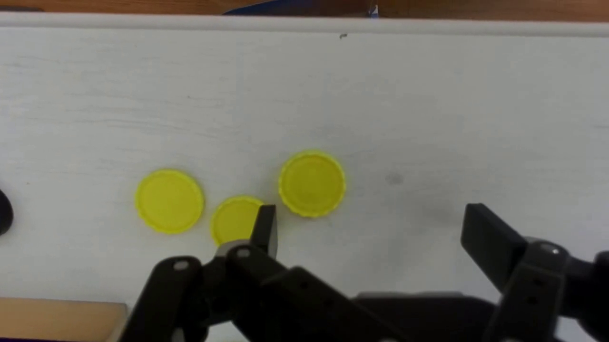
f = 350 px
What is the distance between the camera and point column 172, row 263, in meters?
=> about 0.105 m
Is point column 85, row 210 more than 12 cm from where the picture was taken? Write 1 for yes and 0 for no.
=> 1
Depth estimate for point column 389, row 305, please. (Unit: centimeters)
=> about 9.2 cm
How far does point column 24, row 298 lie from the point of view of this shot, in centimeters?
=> about 18.5 cm
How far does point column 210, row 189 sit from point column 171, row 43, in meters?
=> about 0.068 m
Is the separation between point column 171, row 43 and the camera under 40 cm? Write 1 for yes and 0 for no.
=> 1
